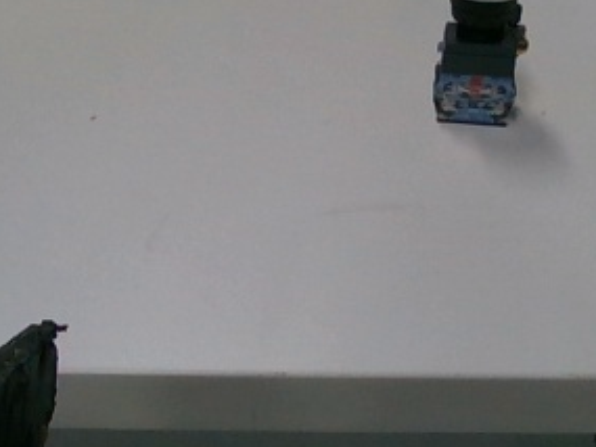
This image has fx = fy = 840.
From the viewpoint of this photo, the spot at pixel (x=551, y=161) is 14 inches away.
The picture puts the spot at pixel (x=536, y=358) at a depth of 10 inches.
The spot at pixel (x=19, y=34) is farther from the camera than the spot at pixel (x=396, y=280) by 7 inches.
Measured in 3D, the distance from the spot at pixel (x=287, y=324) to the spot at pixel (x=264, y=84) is 7 inches.
